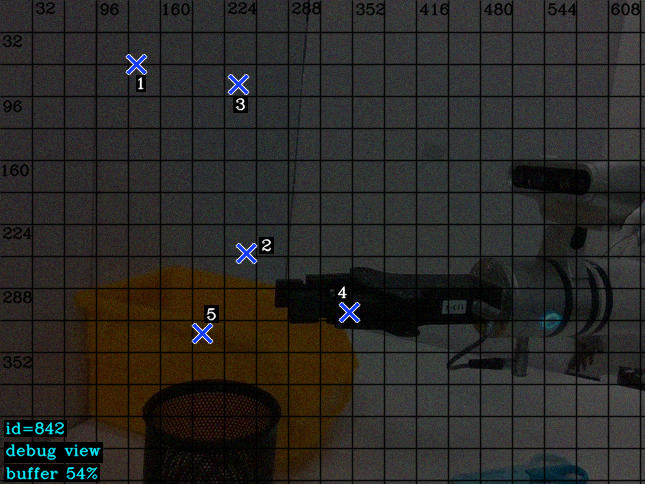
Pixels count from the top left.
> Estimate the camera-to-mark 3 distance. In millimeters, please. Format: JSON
{"value_mm": 714}
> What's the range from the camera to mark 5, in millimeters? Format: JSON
{"value_mm": 483}
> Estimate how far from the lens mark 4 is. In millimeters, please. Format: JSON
{"value_mm": 416}
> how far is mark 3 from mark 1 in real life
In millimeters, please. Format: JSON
{"value_mm": 177}
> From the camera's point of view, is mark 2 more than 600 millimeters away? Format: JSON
{"value": true}
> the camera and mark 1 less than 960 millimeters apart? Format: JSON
{"value": true}
